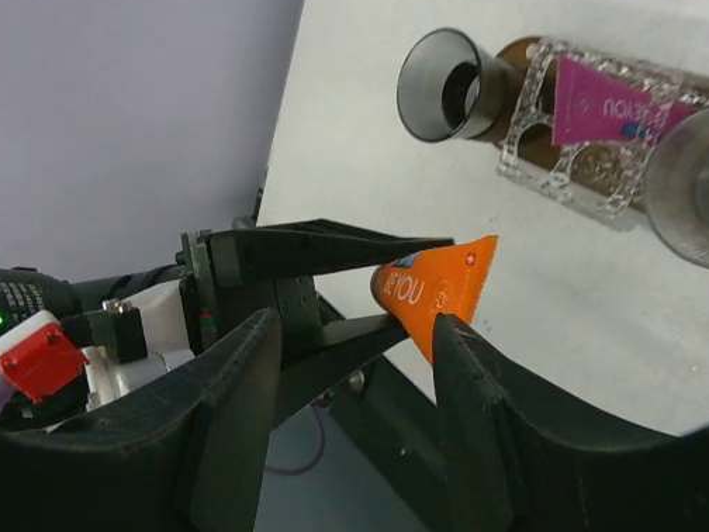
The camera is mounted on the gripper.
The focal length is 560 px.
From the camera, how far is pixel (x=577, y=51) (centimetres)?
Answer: The depth is 34.6 centimetres.
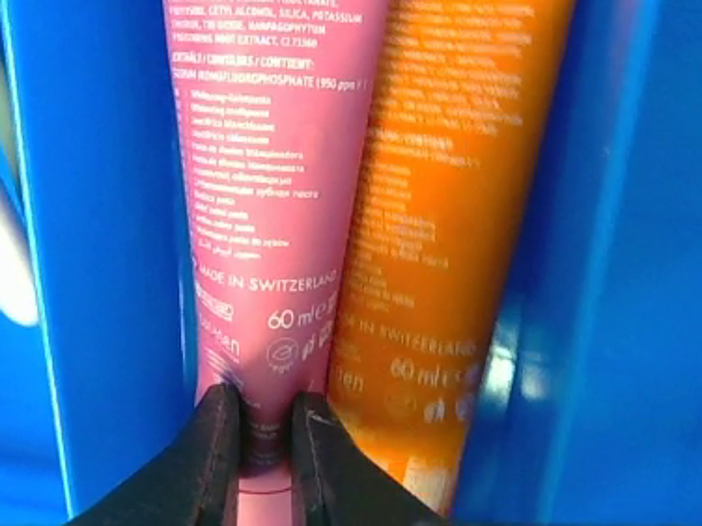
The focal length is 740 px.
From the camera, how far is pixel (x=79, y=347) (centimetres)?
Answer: The depth is 13.8 centimetres.
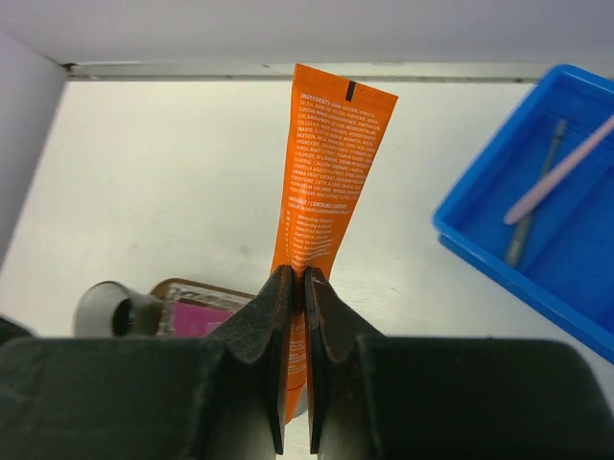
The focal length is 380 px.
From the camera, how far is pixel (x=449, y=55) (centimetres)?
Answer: The depth is 47.9 centimetres.
